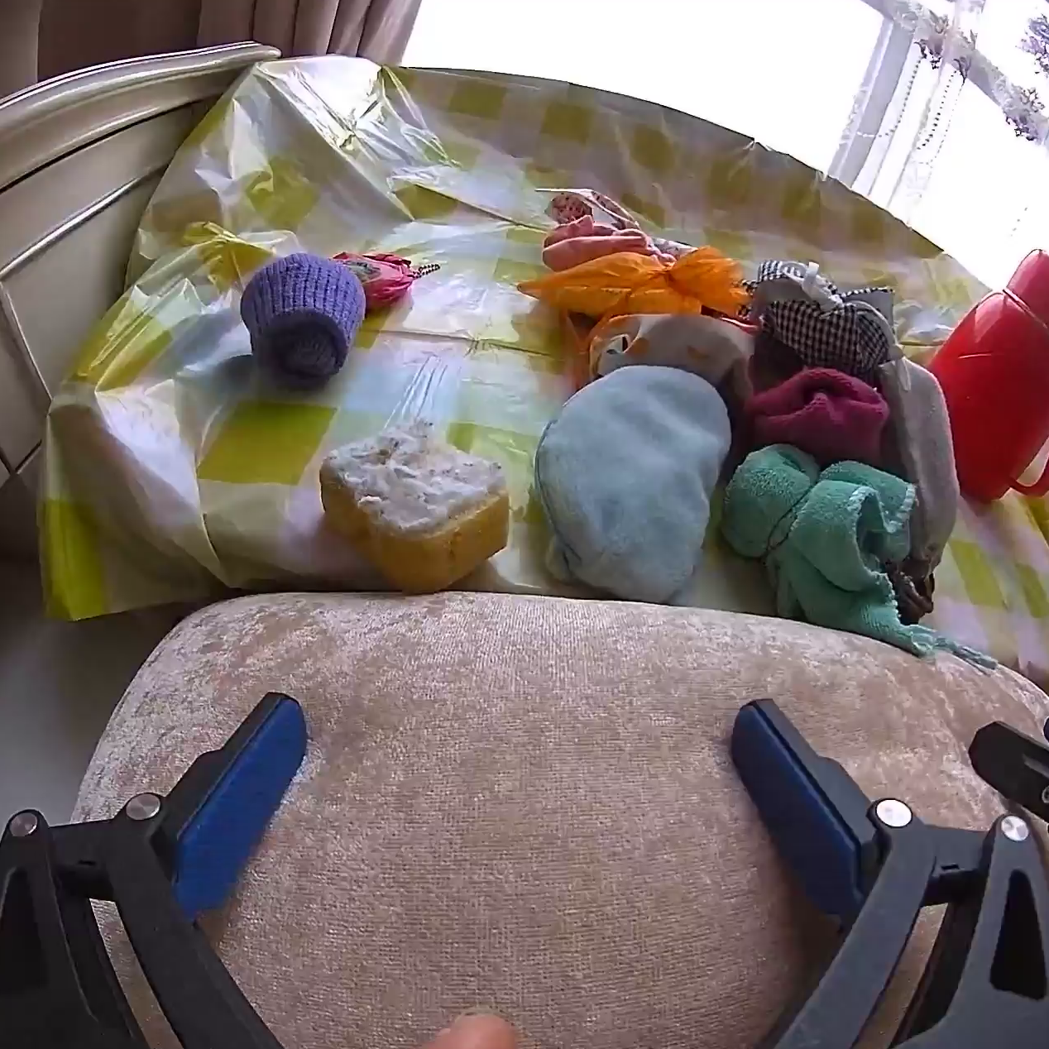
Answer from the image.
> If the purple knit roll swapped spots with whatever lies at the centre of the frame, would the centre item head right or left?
left
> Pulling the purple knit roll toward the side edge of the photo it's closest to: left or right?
left
